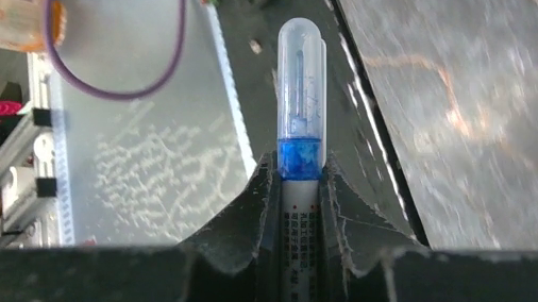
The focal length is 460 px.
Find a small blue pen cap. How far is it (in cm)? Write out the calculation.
Location: (302, 48)
Edges: (301, 18), (301, 179)
Size in pixels = 179 − 18 = 161 px
Real size ≈ 4.3 cm
Depth = focal length × real size / size in pixels = 460 × 4.3 / 161 = 12.3 cm
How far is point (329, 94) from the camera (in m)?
0.331
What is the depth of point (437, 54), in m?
0.277
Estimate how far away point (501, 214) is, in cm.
24.3
